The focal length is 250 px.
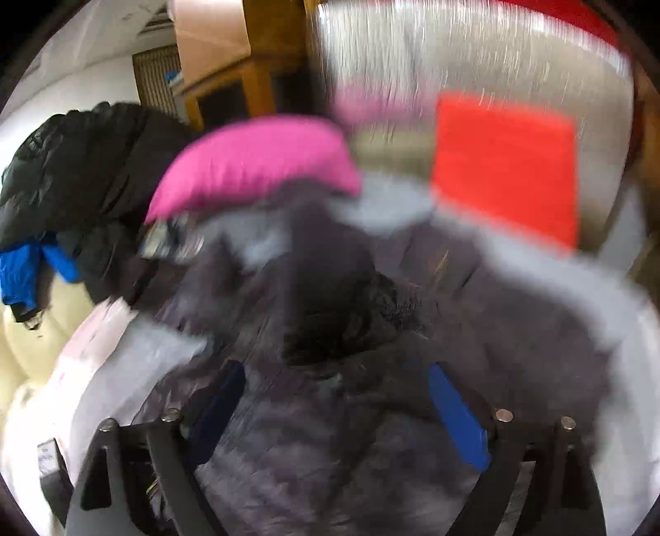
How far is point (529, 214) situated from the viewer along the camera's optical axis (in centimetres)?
40.0

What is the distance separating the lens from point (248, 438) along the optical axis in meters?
0.202

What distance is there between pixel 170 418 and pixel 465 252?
1.256 feet

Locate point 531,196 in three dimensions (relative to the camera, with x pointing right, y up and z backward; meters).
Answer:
(0.425, 0.200, -0.393)

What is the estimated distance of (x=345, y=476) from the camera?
0.171 metres

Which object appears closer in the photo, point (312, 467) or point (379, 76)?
point (312, 467)

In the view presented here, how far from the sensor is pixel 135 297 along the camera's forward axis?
416 millimetres

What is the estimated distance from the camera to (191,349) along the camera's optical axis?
0.996 feet

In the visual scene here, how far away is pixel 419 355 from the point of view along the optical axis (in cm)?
23.8

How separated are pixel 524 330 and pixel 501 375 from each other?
0.215ft

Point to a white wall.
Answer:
[95, 54]

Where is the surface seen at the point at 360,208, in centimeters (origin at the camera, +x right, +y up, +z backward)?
(4.6, 13.6, -40.6)

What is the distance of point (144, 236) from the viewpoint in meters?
0.482

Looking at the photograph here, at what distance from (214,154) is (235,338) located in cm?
30.6

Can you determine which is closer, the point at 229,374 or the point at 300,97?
the point at 229,374

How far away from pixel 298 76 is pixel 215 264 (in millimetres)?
716

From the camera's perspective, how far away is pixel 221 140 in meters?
0.367

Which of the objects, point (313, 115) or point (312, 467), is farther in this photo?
point (313, 115)
